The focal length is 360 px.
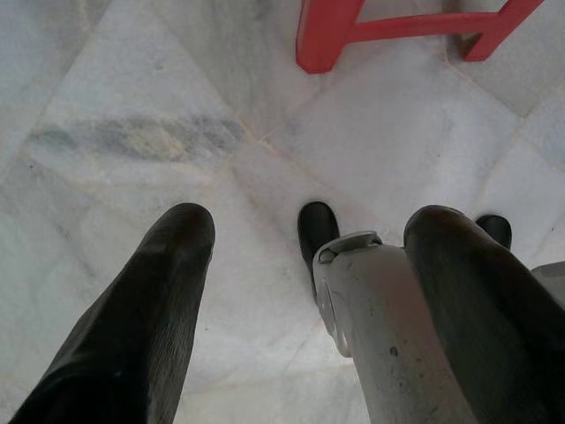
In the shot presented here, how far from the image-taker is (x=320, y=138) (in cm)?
63.1

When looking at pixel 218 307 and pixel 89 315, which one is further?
pixel 218 307

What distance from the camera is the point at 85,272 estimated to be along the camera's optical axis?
0.67 meters

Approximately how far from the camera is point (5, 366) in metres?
0.69

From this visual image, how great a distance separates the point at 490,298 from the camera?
67mm

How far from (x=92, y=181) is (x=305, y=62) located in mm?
437

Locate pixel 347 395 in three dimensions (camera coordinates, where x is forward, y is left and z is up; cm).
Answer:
(66.2, -11.4, -34.4)

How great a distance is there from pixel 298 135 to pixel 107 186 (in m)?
0.36

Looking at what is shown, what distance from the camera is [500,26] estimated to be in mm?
510

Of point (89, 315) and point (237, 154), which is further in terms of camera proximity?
point (237, 154)

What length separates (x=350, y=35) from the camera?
0.51 metres

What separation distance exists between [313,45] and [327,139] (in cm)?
15.6

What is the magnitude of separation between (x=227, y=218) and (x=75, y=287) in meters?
0.32

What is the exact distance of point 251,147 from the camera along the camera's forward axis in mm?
634

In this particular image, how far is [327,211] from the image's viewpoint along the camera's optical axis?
0.63 m

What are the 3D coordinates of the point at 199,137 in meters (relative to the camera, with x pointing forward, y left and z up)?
(0.636, 0.153, 0.130)

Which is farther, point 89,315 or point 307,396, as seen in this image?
point 307,396

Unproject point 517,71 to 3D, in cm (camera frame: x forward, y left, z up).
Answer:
(62.3, -40.5, 24.4)

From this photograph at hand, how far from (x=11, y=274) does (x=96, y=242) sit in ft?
0.59

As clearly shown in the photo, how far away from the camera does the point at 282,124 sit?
24.82 inches

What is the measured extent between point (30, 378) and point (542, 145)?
104.5 centimetres
